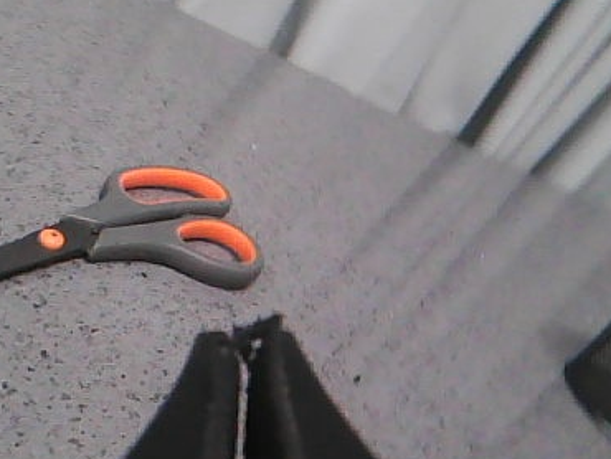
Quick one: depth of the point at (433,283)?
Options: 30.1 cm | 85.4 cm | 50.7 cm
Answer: 50.7 cm
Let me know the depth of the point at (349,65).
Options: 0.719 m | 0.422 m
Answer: 0.719 m
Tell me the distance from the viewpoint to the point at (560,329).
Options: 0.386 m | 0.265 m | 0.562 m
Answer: 0.562 m
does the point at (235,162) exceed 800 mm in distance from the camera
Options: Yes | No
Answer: No
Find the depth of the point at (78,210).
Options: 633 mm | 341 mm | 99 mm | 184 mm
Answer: 341 mm
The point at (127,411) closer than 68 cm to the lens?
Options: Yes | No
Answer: Yes
